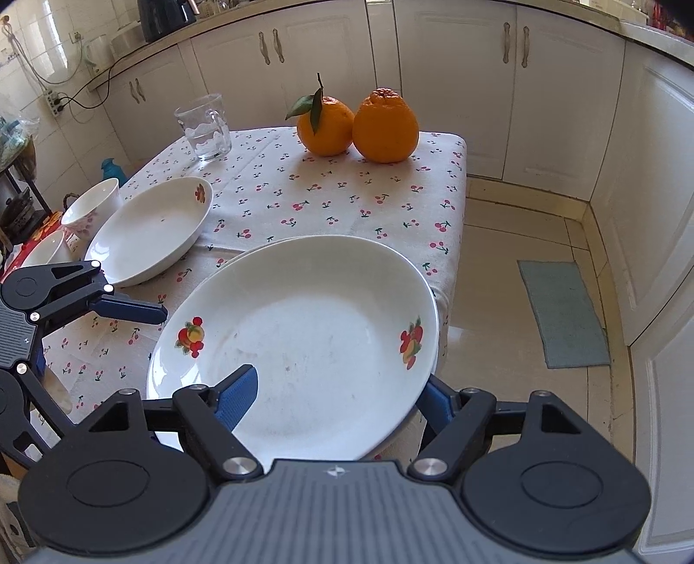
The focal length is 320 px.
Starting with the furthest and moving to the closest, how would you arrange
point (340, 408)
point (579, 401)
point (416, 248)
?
1. point (579, 401)
2. point (416, 248)
3. point (340, 408)

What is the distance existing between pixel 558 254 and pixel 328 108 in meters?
0.972

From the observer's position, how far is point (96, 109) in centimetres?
124.5

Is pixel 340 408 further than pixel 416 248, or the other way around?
pixel 416 248

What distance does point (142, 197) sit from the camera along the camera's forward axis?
36.5 cm

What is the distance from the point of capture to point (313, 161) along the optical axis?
0.398 m

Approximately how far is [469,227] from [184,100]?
1.372 m

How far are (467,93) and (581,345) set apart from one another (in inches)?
33.61

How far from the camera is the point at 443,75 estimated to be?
822mm

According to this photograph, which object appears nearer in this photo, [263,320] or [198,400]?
[198,400]

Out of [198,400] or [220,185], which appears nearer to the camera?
[198,400]

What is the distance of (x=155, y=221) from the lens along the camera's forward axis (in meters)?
0.368

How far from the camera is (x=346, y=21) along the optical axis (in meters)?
0.765

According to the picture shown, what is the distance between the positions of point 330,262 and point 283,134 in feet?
1.200

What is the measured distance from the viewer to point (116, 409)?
0.235 feet

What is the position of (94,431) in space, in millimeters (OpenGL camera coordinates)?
(-60, -33, -58)

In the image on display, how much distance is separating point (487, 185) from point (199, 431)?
1.264 meters

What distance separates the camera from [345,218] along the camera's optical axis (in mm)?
312

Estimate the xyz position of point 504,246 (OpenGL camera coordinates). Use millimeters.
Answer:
(568, 173, -978)

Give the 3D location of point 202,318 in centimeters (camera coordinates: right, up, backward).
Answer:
(-8.9, -1.4, -20.4)

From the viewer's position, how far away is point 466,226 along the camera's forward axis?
1.062 m

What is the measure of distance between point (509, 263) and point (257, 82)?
1.151 metres

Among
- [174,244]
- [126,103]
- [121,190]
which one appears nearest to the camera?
[174,244]
